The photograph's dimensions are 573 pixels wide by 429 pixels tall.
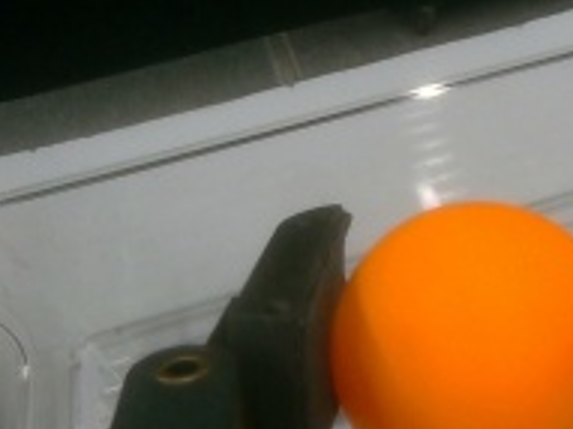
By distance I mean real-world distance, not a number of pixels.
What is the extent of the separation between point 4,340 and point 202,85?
1.245 m

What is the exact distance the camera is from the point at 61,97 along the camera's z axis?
1.456 meters

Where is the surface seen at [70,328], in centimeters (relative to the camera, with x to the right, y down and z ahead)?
(-7.4, 4.0, 24.5)

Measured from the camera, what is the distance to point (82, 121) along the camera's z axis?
140.2 cm

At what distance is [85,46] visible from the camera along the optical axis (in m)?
1.200

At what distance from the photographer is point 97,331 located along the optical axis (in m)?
0.252

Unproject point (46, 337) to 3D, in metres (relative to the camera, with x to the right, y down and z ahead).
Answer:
(-0.077, 0.041, 0.232)

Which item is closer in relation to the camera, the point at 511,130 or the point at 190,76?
the point at 511,130

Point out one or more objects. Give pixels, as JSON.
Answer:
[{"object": "orange ball", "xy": [481, 352]}]

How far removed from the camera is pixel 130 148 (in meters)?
0.319

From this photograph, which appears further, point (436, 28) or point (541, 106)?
point (436, 28)

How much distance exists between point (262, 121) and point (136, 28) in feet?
3.143

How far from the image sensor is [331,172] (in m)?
0.220

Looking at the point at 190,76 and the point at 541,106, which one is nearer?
the point at 541,106

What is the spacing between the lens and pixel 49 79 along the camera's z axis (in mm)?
1239

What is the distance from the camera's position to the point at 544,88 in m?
0.209

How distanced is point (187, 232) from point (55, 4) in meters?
1.008

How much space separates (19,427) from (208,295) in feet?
0.249
